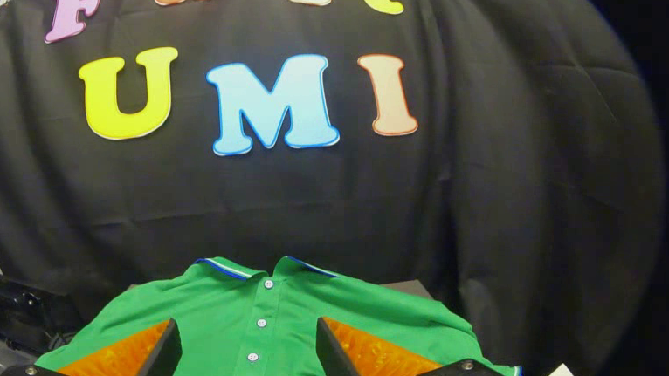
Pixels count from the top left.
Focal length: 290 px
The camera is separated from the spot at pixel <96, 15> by 52 cm.
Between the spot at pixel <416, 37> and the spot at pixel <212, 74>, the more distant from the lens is the spot at pixel <416, 37>.
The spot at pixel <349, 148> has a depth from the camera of 81 cm.
